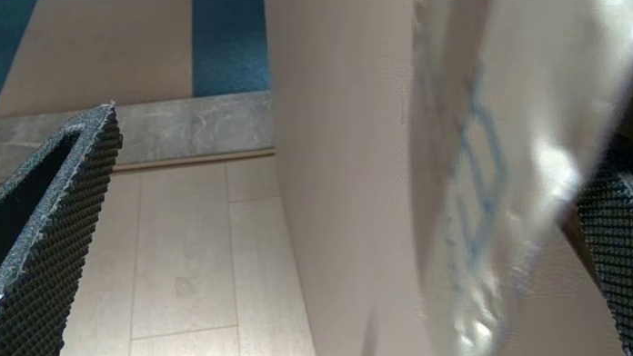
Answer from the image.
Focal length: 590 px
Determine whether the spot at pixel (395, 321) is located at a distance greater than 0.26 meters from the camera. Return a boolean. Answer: true
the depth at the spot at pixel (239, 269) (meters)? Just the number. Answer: 1.180
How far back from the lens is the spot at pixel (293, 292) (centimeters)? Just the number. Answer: 113.9
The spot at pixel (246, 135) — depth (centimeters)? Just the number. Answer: 144.4
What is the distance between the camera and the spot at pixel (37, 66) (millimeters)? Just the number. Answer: 1702
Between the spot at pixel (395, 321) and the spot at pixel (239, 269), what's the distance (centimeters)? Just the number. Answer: 82.2
